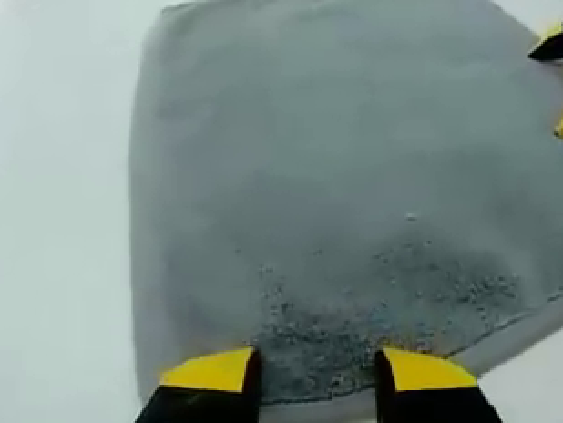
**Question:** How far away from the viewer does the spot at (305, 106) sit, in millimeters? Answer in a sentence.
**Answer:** Seen from the camera, the spot at (305, 106) lies at a depth of 220 mm.

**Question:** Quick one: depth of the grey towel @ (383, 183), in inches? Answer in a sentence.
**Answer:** The z-distance from the camera to the grey towel @ (383, 183) is 7.0 in.

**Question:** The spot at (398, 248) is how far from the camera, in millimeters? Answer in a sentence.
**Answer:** Seen from the camera, the spot at (398, 248) lies at a depth of 155 mm.

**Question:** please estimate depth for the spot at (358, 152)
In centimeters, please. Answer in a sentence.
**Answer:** The camera sees the spot at (358, 152) at a depth of 19.3 cm.

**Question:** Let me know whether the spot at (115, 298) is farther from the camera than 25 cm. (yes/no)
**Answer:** No

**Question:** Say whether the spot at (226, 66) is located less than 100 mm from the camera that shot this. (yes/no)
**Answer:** No

